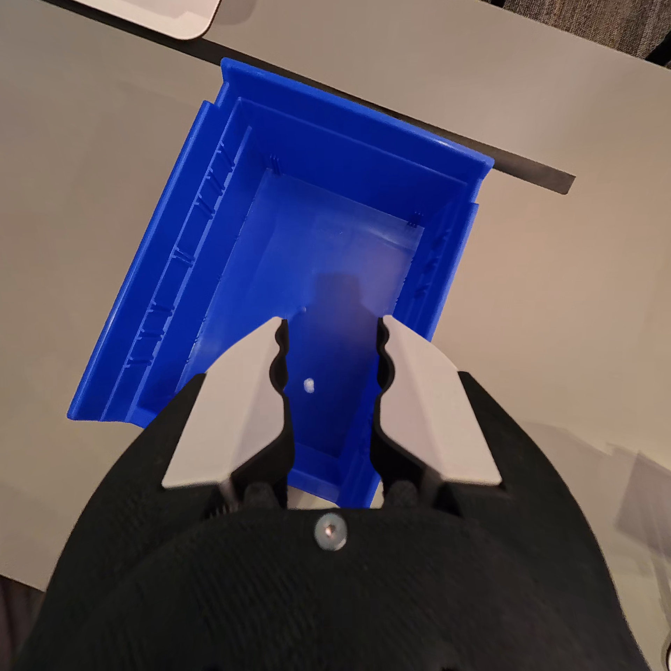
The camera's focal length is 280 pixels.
[INFO] measured distance the surface at [27, 8] to the surface at [184, 191]: 14 in
[INFO] the surface at [434, 131] z-depth: 12 in
[INFO] depth at the surface at [27, 8]: 12 in
[INFO] the surface at [638, 635] z distance from camera: 12 in
[INFO] est. distance the surface at [649, 368] to the surface at [638, 635]: 12 in
[INFO] more remote of the surface at [649, 368] and the surface at [184, 191]: the surface at [649, 368]
